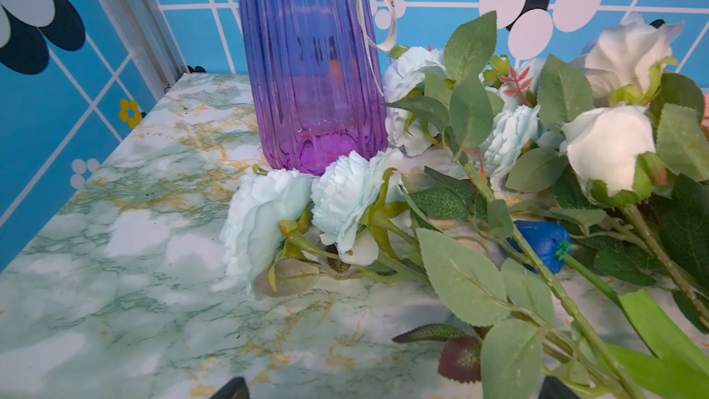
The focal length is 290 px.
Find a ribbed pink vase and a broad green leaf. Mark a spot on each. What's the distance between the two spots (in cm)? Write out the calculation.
Ribbed pink vase: at (313, 65), depth ≈ 20.0 cm
Broad green leaf: at (468, 286), depth ≈ 13.6 cm
Gap across the image ≈ 15.5 cm
Depth gap = 20.0 - 13.6 = 6.4 cm
Total distance = √(gap across the image² + depth gap²) = √(15.5² + 6.4²) = 16.8 cm
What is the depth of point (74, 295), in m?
0.185
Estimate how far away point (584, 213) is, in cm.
19.2
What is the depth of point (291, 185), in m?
0.174
